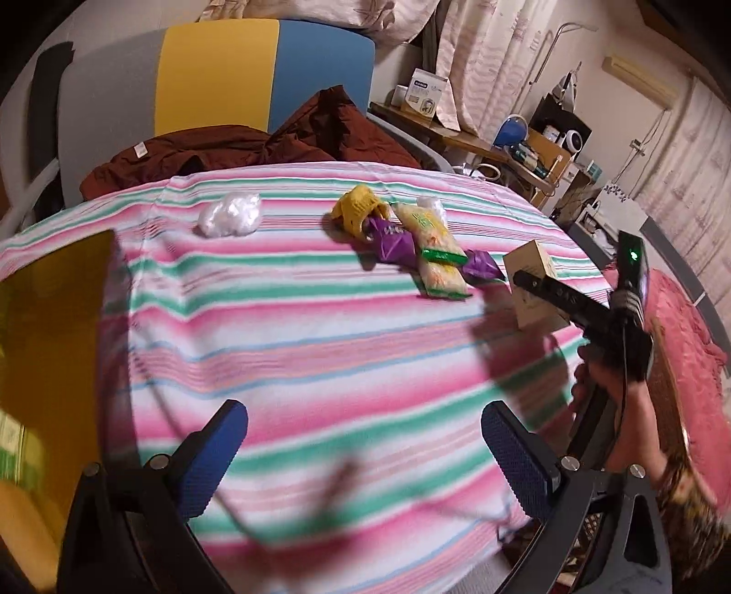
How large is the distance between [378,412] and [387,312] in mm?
96

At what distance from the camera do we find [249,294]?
219mm

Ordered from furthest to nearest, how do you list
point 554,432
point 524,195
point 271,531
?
point 524,195 → point 554,432 → point 271,531

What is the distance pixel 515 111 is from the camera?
128.9 cm

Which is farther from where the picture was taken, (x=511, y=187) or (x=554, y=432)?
(x=511, y=187)

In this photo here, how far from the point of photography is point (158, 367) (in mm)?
153

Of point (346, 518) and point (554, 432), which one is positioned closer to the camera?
point (346, 518)

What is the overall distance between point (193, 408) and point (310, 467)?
83mm

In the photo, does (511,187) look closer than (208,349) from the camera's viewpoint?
No

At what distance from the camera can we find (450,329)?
0.851 ft

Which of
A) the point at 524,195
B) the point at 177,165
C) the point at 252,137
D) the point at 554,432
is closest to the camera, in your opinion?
the point at 554,432

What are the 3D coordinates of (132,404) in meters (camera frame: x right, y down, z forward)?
(-0.157, 0.057, 0.136)

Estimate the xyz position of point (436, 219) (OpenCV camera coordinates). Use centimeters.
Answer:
(8.6, -11.8, 30.9)

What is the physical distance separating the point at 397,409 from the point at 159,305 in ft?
0.68

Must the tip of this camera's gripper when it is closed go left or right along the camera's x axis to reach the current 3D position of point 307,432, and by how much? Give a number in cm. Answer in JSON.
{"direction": "left", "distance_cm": 3.5}

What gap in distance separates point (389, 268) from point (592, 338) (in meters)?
0.21

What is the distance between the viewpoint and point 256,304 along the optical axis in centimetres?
21.5

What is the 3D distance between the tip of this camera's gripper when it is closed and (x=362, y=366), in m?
0.08

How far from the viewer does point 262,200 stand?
1.035 ft

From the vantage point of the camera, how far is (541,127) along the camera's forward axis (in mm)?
1545

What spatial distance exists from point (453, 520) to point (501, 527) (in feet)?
0.15

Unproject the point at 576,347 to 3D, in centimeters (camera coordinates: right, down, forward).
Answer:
(29.6, 3.8, 30.5)

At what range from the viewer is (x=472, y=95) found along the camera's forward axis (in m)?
1.02

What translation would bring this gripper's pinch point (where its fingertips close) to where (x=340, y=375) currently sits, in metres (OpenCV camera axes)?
(-0.016, 0.005, 0.067)

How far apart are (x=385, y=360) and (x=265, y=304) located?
0.349 ft

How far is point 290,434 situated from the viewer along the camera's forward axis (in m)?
0.16

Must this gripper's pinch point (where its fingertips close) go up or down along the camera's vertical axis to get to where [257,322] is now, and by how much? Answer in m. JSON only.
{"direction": "up", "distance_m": 0.032}
